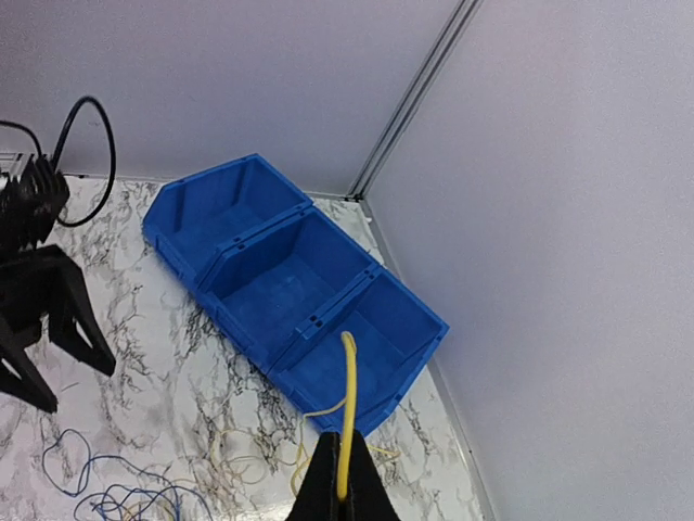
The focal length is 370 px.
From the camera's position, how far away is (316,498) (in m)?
0.062

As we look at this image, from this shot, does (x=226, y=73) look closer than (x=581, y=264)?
No

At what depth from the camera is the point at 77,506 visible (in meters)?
0.292

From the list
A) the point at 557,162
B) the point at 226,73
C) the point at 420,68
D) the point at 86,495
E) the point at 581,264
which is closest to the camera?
the point at 86,495

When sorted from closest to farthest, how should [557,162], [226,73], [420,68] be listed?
1. [557,162]
2. [226,73]
3. [420,68]

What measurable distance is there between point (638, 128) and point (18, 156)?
3.506 feet

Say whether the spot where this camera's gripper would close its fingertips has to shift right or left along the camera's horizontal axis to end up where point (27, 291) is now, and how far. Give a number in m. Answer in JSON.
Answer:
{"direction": "left", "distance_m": 0.205}

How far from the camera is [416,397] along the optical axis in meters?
0.597

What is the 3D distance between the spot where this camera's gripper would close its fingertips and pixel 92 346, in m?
0.196

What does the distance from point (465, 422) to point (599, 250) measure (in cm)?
37.2

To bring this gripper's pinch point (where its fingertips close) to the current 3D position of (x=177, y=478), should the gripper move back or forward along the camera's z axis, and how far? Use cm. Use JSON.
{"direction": "forward", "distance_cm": 28.3}

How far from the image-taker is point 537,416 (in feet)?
1.534

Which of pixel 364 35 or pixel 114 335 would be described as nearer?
pixel 114 335

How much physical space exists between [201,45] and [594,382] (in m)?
0.806

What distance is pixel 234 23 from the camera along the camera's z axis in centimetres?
54.3

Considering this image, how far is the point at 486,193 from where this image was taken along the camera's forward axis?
587 mm

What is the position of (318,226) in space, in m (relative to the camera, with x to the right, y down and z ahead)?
(-0.034, -0.053, 0.634)

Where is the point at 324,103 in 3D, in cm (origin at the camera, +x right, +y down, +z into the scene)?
(-2.7, -31.8, 72.9)

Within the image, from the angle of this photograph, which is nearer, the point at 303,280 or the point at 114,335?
the point at 114,335

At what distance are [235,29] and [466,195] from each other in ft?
1.648

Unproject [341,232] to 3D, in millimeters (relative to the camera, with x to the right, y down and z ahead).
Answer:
(5, -41, 614)

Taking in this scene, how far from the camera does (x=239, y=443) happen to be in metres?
0.439

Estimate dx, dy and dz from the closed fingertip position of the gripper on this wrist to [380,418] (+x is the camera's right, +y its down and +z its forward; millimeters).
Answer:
(51, 147, 341)

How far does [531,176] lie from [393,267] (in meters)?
0.369

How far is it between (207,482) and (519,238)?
554 mm

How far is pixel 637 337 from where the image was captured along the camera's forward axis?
0.350m

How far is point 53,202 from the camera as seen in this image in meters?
0.164
